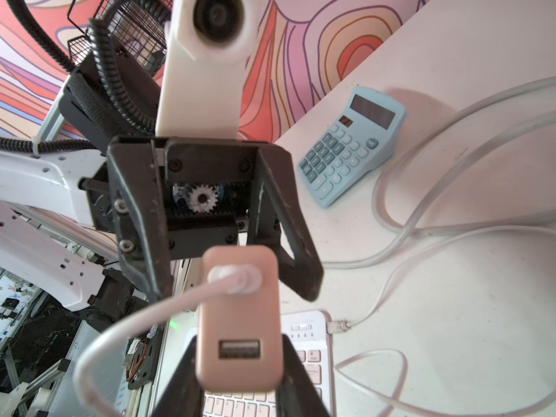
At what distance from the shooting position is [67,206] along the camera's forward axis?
22.4cm

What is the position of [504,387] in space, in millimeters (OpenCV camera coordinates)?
(139, 104, 176)

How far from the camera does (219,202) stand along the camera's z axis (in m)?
0.163

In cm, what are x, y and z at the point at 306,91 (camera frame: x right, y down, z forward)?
(5.9, -24.9, 57.5)

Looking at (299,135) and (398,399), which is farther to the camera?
(299,135)

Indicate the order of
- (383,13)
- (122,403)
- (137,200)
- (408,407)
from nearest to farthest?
(137,200) < (408,407) < (122,403) < (383,13)

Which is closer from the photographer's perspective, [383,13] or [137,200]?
[137,200]

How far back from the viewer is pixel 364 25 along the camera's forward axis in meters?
0.519

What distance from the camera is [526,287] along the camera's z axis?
197mm

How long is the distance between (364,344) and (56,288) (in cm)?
41.7

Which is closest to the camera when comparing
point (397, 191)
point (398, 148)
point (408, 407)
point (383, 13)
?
point (408, 407)

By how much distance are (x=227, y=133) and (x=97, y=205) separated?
0.548ft

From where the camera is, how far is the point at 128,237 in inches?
4.59

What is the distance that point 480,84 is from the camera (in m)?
0.313

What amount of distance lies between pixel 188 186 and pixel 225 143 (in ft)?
0.113

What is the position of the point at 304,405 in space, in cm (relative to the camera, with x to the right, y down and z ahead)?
(0.6, 4.7, 6.5)

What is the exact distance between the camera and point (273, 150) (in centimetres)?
15.1

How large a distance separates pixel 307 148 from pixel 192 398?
1.437 ft

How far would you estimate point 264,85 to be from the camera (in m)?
0.552

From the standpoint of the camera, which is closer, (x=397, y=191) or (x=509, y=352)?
(x=509, y=352)

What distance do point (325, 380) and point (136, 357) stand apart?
1.280ft

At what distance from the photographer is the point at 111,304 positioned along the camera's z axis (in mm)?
383

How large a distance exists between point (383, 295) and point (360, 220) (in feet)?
0.290
